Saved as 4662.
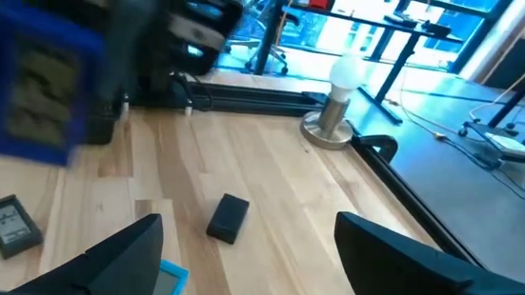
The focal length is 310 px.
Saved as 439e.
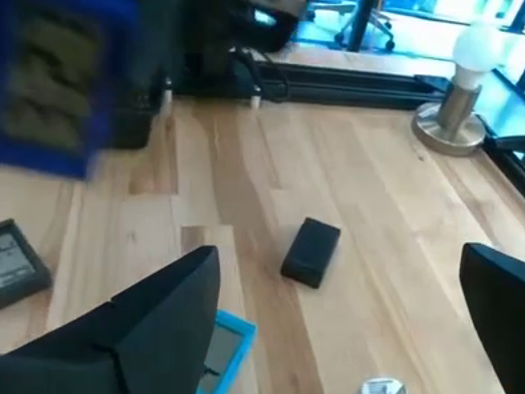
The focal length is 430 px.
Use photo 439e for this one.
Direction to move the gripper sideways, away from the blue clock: right.
